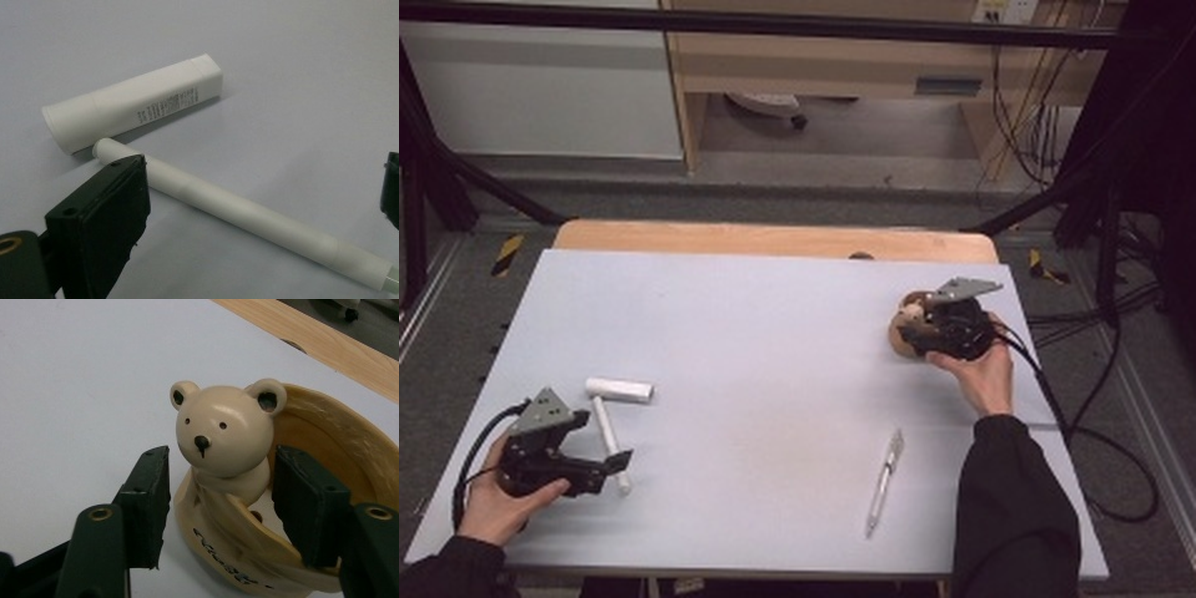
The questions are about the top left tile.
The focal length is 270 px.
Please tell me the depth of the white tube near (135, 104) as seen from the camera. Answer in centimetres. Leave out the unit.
13.4
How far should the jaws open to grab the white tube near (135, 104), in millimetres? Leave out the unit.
24
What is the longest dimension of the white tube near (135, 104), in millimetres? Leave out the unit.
88
